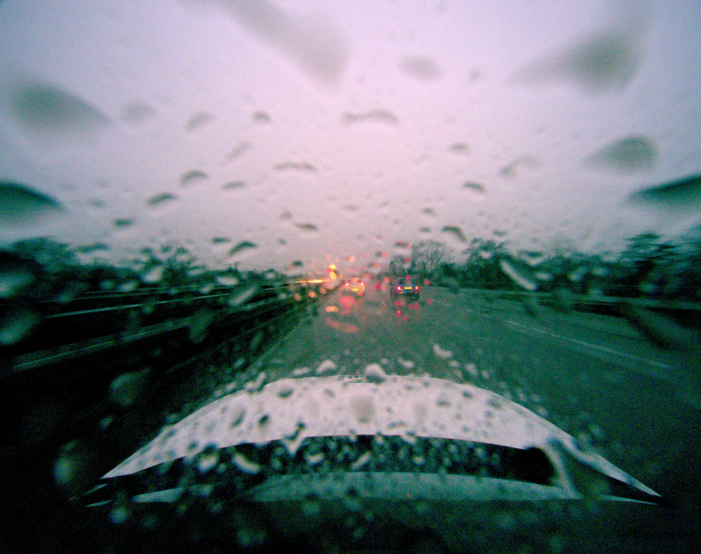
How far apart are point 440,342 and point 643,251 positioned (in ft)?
146

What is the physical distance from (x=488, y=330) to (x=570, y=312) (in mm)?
6092

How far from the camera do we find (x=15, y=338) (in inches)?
95.5

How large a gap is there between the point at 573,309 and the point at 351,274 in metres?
14.0

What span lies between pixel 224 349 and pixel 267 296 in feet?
14.8

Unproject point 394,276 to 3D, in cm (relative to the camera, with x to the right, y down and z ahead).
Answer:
(249, 7, 1689)

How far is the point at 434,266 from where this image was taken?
1661 centimetres

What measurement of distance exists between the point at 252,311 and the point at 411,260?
1139 centimetres

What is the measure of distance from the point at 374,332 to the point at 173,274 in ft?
183

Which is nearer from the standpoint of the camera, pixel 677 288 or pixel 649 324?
pixel 649 324

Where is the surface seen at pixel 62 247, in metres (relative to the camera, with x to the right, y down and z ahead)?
(-43.02, -4.06, 38.49)

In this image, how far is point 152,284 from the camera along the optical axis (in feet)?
148

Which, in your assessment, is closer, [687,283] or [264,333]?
[264,333]

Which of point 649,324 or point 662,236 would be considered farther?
point 662,236

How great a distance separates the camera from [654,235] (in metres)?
32.4

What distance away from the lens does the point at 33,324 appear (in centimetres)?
253

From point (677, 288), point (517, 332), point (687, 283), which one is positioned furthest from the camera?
point (687, 283)

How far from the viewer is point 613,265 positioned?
35389 millimetres

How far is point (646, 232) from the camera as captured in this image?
33.3 m

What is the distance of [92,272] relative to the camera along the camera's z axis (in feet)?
127

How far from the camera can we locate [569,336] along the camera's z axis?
21.2 ft

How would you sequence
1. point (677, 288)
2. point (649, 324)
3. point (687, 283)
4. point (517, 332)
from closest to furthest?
point (517, 332) < point (649, 324) < point (677, 288) < point (687, 283)

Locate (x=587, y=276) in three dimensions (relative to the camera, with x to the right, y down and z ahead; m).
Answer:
(18.90, 0.09, 21.41)
